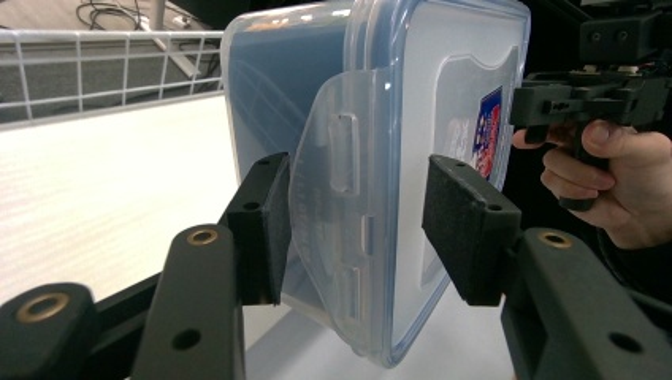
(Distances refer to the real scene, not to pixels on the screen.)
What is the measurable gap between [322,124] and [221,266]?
0.07 meters

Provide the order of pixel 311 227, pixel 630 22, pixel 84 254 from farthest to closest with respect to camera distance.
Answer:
1. pixel 84 254
2. pixel 630 22
3. pixel 311 227

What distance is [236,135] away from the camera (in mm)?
165

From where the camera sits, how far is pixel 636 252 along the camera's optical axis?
0.28 m

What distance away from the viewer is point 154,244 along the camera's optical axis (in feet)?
1.22

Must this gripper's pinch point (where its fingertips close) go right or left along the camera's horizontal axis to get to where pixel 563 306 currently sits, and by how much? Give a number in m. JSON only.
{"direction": "right", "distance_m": 0.028}

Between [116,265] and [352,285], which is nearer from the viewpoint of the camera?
[352,285]

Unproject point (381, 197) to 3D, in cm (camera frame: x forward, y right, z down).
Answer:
(11.4, 1.6, 0.3)

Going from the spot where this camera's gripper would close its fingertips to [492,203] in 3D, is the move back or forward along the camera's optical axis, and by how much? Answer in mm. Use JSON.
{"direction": "back", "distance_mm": 29}

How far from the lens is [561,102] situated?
0.20m

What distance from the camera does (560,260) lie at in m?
0.07

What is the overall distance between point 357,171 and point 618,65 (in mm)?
251

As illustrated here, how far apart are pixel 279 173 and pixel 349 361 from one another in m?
0.36

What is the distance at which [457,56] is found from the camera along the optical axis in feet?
0.54

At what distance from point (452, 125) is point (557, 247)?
0.373 ft

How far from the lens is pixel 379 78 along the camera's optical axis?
100 millimetres

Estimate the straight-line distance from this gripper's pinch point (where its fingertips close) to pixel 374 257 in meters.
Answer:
0.02

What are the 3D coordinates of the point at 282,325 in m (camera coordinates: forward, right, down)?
(0.388, -0.058, 0.154)

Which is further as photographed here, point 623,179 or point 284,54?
point 623,179

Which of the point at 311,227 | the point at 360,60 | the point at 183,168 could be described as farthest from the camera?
the point at 183,168

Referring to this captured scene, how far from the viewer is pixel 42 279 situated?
0.30 meters

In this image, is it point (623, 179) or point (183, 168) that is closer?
point (623, 179)

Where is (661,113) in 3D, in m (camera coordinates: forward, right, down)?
(0.232, 0.223, -0.052)

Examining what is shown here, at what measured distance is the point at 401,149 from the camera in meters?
0.12

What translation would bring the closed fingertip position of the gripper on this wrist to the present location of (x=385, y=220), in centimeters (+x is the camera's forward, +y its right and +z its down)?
(0.5, 0.7, 0.4)

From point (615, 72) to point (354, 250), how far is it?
23.6cm

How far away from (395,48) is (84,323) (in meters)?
0.10
